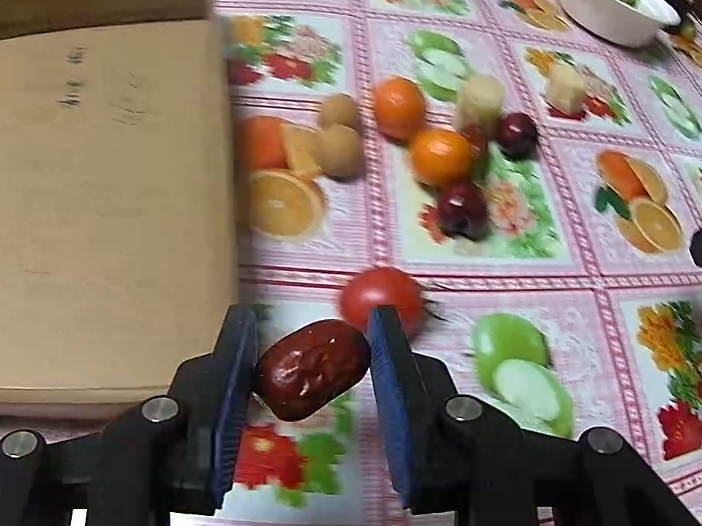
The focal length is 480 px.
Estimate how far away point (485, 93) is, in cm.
27.2
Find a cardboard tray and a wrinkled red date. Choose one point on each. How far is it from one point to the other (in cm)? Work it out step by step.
Cardboard tray: at (26, 185), depth: about 22.9 cm
Wrinkled red date: at (309, 368), depth: about 10.6 cm
Difference in the image plane: about 16.3 cm
Depth difference = 22.9 - 10.6 = 12.3 cm
Total distance = sqrt(difference in the image plane^2 + depth difference^2) = sqrt(16.3^2 + 12.3^2) = 20.4 cm
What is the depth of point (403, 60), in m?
0.338
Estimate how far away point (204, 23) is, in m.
0.345
